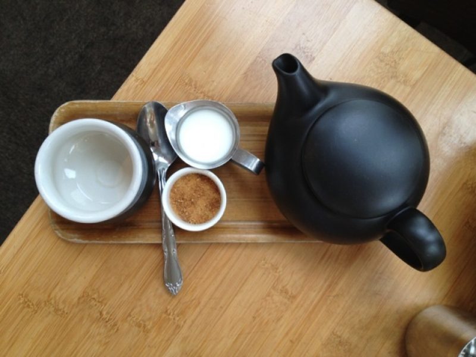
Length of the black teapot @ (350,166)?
18.1 cm.
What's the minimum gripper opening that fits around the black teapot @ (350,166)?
11.2 cm.
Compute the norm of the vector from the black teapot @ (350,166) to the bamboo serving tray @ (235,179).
12.0 cm.
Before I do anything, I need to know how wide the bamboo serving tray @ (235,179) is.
11.8 cm.
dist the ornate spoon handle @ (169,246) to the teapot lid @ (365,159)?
17.8 cm.
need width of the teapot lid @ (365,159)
8.6 cm.
